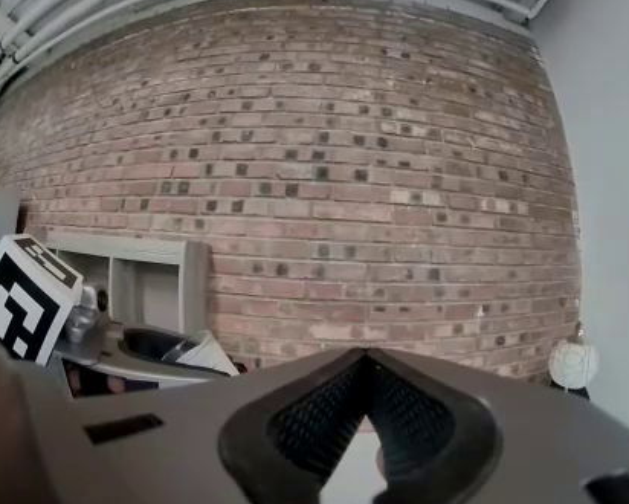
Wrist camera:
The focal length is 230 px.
### Estimate the distance between the camera and the surface at x=539, y=121. Reply in plain English.
From where the picture was taken, the surface at x=539, y=121 is about 0.587 metres away.

### Determine whether the surface at x=411, y=106 is positioned at a distance of less than 1 metre from the camera. Reply YES or NO.
YES

### distance camera the surface at x=327, y=28
Reply in plain English.
The camera is separated from the surface at x=327, y=28 by 0.699 metres.

